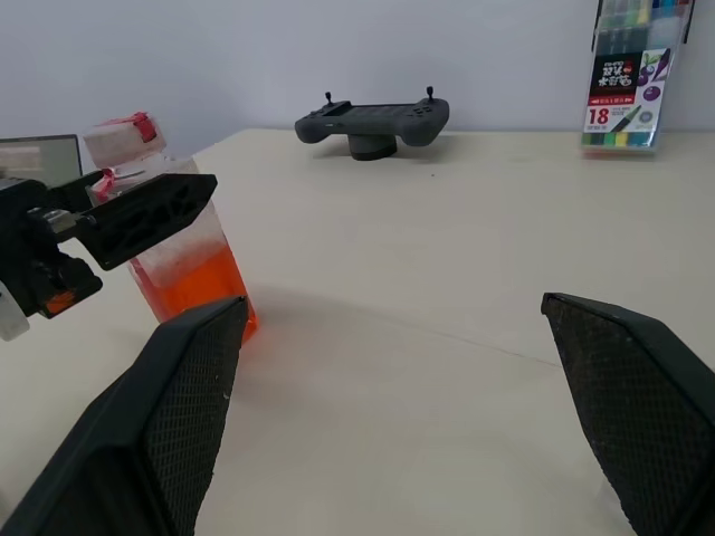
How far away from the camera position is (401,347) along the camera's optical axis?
0.898ft

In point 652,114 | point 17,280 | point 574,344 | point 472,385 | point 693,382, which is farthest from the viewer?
point 652,114

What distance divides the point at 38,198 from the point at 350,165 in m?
0.422

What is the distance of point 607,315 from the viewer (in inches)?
3.15

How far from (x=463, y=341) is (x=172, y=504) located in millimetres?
226

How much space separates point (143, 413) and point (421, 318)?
0.808 ft

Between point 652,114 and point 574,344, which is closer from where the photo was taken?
point 574,344

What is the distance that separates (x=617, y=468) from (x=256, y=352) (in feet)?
0.808

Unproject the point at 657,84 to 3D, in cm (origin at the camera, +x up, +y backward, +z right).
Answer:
(17.2, -40.5, 28.4)

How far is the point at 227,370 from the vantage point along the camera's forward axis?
0.086 m

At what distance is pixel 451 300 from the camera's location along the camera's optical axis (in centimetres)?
30.3

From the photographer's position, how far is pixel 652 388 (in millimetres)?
66

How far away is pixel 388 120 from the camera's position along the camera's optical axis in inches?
20.71

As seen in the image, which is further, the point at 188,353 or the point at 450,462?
the point at 450,462

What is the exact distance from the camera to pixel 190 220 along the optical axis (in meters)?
0.221

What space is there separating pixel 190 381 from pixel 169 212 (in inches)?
6.22

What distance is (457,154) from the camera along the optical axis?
1.754ft

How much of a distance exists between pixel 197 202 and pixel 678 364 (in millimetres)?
206

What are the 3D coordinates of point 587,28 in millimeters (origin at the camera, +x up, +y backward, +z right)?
(258, -467, 252)

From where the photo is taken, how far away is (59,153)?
0.846 meters

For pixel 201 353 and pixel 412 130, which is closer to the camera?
pixel 201 353

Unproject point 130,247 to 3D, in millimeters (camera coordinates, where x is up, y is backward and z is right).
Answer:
(10, -196, -99)

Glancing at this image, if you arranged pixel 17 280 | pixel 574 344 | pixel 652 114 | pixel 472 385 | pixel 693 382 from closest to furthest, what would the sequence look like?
pixel 693 382
pixel 574 344
pixel 17 280
pixel 472 385
pixel 652 114
